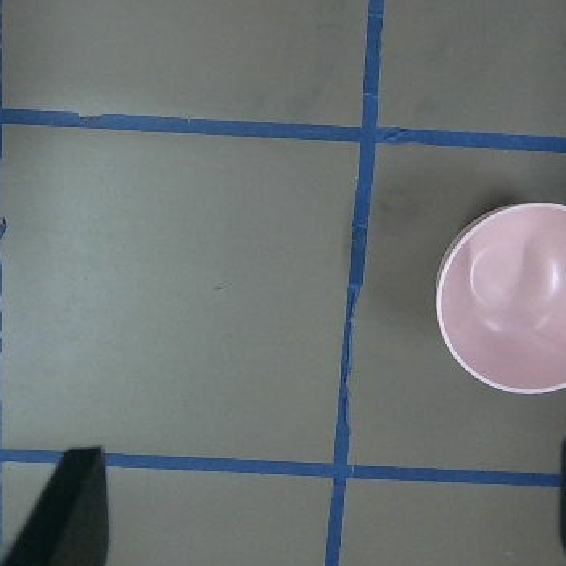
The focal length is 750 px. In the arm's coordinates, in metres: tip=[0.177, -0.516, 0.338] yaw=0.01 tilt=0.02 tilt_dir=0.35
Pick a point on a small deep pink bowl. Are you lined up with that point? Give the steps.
Small deep pink bowl: pixel (536, 298)
Spot straight below the gripper: (288, 230)
Gap right in the image ≈ 0.163 m
Gap up in the image ≈ -0.051 m
Image right, in the arm's axes = (cos(yaw), sin(yaw)) = (cos(0.01), sin(0.01)) = (1.000, 0.010)
Image up, in the arm's axes = (-sin(yaw), cos(yaw)) = (-0.010, 1.000)
Move = gap right × image right + gap up × image up = 0.163 × (1.000, 0.010) + (-0.051) × (-0.010, 1.000) = (0.164, -0.049) m
New position = tip + move = (0.177, -0.516) + (0.164, -0.049) = (0.341, -0.565) m
Length of the move = √(0.164² + (-0.049)²) = 0.171 m
Lined up (within 0.02 m)? 0.171 ≥ 0.02, so no
